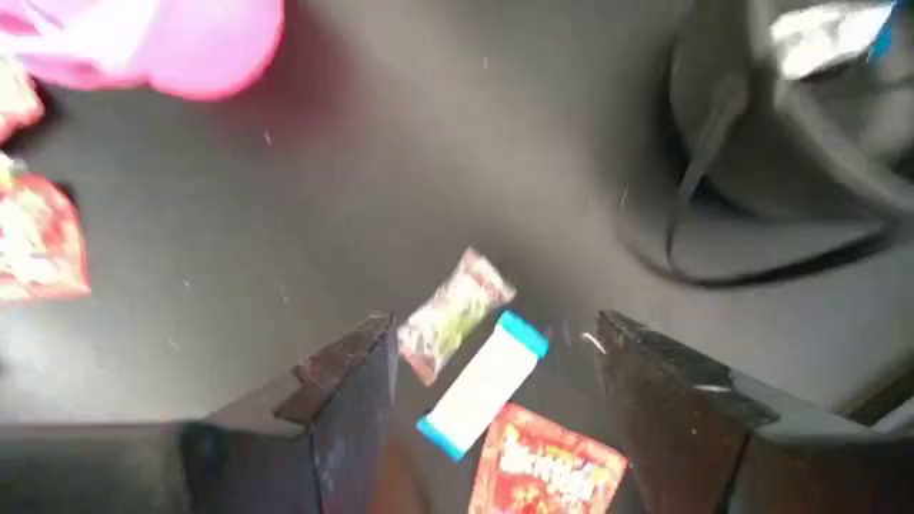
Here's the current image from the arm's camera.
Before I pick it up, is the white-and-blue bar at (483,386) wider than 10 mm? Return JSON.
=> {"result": true}
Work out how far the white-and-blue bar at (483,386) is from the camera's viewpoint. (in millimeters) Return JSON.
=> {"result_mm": 279}
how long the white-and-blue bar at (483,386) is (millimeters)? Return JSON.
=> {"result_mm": 95}
